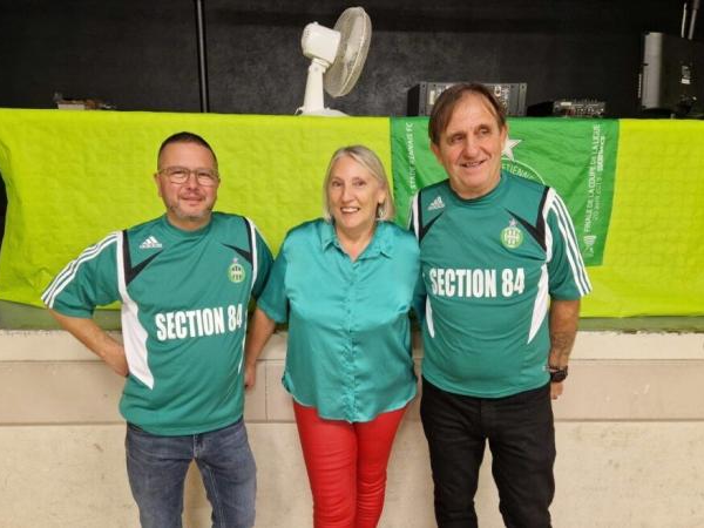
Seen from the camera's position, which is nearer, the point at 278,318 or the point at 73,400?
the point at 278,318

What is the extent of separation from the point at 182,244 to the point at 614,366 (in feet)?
4.68

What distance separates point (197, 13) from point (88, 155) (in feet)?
3.74

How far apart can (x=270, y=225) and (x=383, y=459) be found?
2.66 feet

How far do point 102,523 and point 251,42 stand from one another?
4.14 m

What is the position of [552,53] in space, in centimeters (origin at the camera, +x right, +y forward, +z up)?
(185, 489, 195)

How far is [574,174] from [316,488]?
1.28m

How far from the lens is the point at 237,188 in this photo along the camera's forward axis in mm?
1727

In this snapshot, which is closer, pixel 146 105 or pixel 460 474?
pixel 460 474

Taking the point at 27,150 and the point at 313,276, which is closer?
the point at 313,276

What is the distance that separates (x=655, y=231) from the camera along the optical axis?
183cm

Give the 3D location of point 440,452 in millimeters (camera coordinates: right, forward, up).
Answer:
(230, 1374, -490)

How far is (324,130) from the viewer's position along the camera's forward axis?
170 cm

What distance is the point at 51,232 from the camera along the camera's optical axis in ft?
5.73

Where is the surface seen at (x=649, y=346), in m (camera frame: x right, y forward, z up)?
(0.98, 1.75, -0.27)

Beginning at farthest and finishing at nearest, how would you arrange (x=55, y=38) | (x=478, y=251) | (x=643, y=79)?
(x=55, y=38), (x=643, y=79), (x=478, y=251)

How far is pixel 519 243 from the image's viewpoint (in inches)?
49.0

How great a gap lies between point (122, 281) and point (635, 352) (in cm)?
159

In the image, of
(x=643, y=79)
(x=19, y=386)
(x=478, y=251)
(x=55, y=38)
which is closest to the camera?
(x=478, y=251)

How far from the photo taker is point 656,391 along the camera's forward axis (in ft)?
5.86

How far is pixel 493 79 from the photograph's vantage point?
492cm

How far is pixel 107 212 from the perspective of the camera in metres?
1.73

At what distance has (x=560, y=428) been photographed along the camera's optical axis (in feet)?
5.92
